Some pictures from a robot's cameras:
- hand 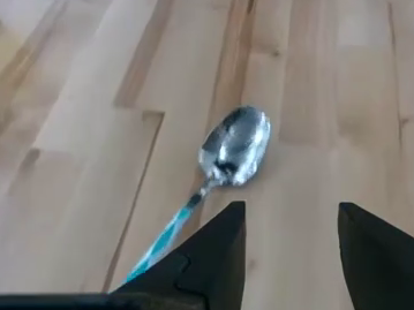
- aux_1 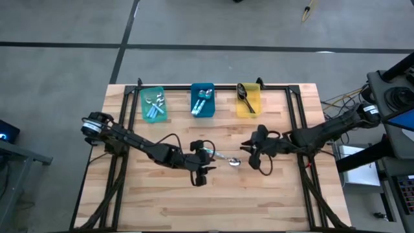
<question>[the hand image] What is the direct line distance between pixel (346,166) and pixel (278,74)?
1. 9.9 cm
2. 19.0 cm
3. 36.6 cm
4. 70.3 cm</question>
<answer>1</answer>
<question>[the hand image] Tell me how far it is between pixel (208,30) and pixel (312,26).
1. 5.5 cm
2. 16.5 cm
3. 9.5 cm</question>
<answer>3</answer>
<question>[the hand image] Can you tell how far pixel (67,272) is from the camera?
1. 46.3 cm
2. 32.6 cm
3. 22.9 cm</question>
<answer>3</answer>
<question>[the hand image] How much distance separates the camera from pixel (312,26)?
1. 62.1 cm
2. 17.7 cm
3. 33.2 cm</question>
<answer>3</answer>
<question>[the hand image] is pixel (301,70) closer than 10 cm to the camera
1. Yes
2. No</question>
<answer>2</answer>
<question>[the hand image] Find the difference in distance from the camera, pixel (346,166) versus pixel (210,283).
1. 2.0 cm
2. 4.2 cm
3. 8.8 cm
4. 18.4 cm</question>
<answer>4</answer>
